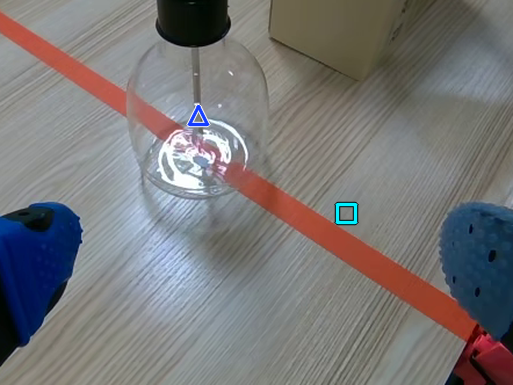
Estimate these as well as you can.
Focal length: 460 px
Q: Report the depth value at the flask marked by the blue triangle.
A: About 26 centimeters
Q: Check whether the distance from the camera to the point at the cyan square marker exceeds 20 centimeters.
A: Yes
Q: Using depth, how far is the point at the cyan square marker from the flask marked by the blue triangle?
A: About 13 centimeters
